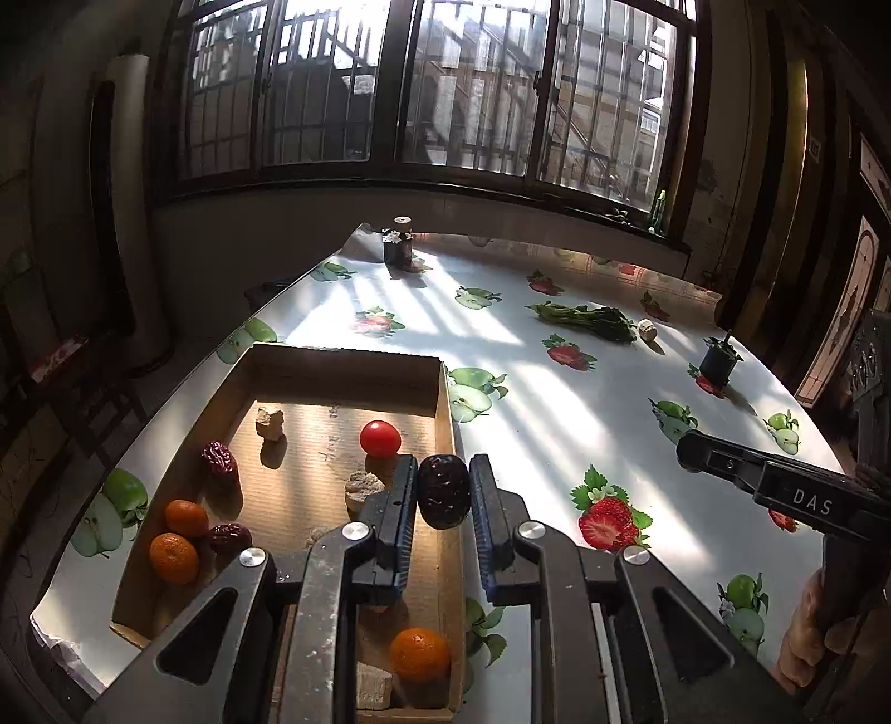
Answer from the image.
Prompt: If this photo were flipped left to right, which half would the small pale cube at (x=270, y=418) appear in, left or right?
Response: right

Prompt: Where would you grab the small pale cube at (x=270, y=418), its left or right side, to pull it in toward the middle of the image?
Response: right

